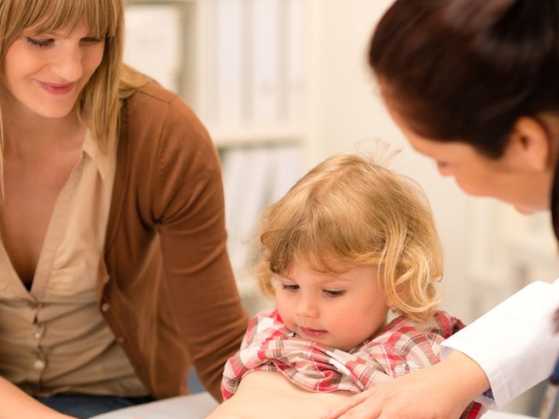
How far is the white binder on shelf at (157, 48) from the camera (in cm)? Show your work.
Endpoints: (170, 4), (170, 90)
Real span ≈ 27.0 cm
Span in the image = 90 − 4 = 86 px
Focal length ≈ 1000 px
Depth = focal length × real span ÷ span in the image = 1000 × 27.0 ÷ 86 = 314.0 cm
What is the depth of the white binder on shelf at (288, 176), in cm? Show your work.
Endpoints: (279, 147), (276, 202)
Real span ≈ 19.8 cm
Span in the image = √((279 − 276)² + (202 − 147)²) = 55 px
Depth = focal length × real span ÷ span in the image = 1000 × 19.8 ÷ 55 = 360.0 cm
